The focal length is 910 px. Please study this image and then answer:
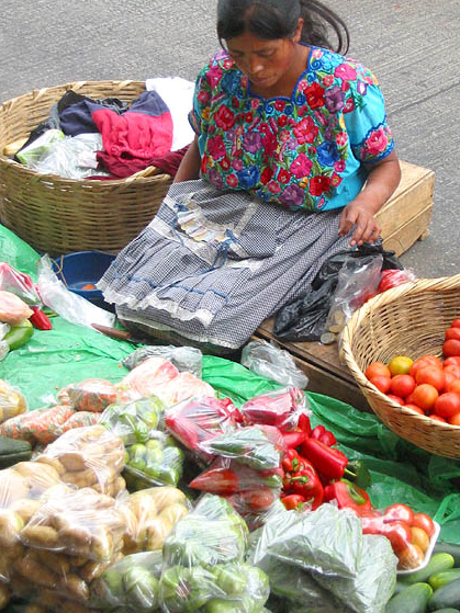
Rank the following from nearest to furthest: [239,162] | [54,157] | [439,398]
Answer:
[439,398]
[239,162]
[54,157]

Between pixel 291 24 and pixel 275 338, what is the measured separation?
1.09 meters

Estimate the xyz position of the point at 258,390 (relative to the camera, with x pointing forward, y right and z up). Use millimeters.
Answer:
(3088, 97, -287)

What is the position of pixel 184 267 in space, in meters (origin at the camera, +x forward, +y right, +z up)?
(3.43, -0.17, 0.15)

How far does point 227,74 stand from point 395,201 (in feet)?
3.14

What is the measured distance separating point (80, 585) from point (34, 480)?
281 millimetres

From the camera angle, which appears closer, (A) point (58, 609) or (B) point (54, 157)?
(A) point (58, 609)

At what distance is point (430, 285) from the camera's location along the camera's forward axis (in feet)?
10.4

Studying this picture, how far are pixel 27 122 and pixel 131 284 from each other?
4.57 ft

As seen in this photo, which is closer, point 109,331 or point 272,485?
point 272,485

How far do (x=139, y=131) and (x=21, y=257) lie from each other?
798mm

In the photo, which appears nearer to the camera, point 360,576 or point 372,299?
point 360,576

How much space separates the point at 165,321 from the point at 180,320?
73 millimetres

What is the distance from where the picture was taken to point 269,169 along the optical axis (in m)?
3.37

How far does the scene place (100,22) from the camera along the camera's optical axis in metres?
6.30

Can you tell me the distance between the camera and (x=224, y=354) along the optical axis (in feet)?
11.0

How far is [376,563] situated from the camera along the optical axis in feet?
6.99

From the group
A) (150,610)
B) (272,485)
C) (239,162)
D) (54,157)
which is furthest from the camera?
(54,157)

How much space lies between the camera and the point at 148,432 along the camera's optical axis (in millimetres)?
2424

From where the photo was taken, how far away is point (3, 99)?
5.35 meters

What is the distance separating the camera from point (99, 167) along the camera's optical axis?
400cm

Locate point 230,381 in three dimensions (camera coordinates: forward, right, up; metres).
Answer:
(3.13, 0.00, -0.26)

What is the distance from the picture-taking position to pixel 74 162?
400 centimetres
